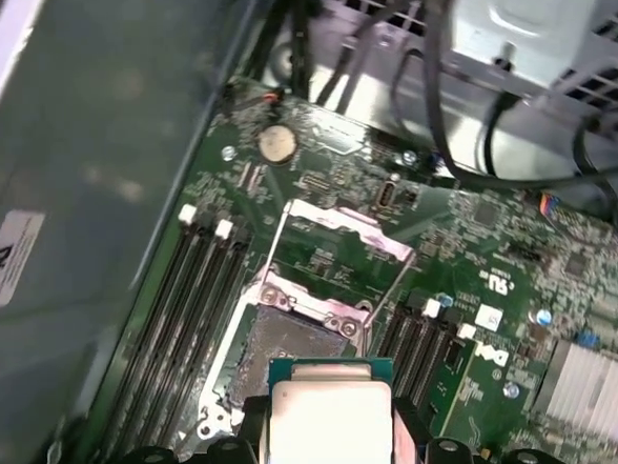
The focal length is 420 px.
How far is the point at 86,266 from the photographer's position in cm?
16.6

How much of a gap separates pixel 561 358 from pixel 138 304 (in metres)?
0.232

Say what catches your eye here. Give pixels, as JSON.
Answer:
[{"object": "open socket", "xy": [282, 349]}]

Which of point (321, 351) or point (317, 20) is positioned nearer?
point (321, 351)

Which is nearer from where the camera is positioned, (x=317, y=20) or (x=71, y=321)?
(x=71, y=321)

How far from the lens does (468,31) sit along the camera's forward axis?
156 millimetres

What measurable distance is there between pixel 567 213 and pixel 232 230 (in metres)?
0.187

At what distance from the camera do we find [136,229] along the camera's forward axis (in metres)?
0.200

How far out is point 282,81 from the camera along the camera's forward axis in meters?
0.253

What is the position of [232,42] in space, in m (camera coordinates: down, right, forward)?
(-0.101, -0.041, 0.225)

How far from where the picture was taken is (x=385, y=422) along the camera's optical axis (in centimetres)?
14.4

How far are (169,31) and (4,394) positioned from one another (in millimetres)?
146

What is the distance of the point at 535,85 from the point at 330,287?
0.441ft

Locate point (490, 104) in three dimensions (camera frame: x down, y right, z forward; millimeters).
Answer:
(-76, 109, 252)

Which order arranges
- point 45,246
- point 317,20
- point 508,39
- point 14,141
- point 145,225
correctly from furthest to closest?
point 317,20 → point 145,225 → point 508,39 → point 45,246 → point 14,141

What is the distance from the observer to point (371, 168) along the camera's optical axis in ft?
0.771

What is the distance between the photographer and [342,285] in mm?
231

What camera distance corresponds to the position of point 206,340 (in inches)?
8.89
